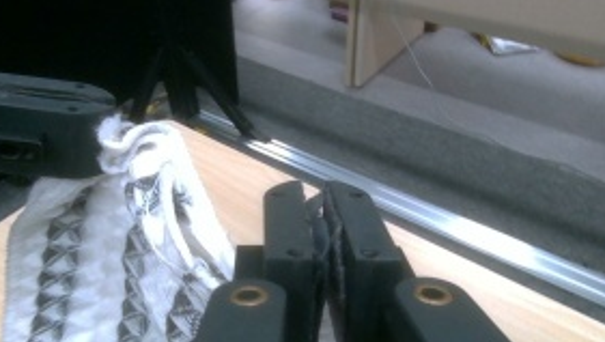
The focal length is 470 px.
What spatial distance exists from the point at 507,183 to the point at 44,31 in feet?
4.590

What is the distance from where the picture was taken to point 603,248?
1.291 m

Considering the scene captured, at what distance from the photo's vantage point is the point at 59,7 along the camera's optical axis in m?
1.196

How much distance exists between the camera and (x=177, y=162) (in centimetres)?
13.0

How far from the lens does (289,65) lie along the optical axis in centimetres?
204.3

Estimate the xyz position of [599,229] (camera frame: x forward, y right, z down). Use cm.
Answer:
(134.0, 81.6, 16.2)

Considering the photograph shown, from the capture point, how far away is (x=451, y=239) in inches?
51.25

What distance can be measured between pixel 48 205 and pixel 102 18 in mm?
1372

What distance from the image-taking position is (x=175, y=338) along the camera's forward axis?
0.105 m

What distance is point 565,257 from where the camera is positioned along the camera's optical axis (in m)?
1.276

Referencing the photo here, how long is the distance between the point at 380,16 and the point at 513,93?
59.0 cm

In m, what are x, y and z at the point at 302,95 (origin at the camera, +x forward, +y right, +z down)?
(1.862, -0.004, -0.296)

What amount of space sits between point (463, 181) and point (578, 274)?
413 mm

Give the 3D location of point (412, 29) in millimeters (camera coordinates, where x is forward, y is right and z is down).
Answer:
(2085, 470, -614)

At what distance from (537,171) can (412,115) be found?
45.8cm

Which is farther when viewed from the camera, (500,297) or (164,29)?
(164,29)

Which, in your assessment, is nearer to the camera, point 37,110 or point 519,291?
point 37,110

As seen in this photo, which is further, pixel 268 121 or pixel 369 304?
pixel 268 121

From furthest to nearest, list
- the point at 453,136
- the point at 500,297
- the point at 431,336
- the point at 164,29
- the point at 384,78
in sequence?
the point at 384,78 → the point at 453,136 → the point at 164,29 → the point at 500,297 → the point at 431,336

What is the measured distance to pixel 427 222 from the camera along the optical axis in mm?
1333

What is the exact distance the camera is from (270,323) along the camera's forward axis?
63mm

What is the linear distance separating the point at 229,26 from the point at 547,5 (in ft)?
2.982

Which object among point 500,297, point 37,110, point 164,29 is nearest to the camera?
point 37,110
